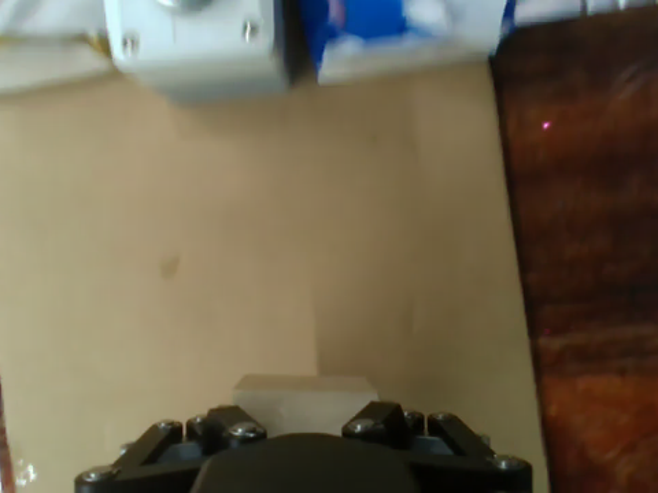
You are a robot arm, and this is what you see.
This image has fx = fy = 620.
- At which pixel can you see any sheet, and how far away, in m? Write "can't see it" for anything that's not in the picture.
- <215, 233>, 0.34 metres
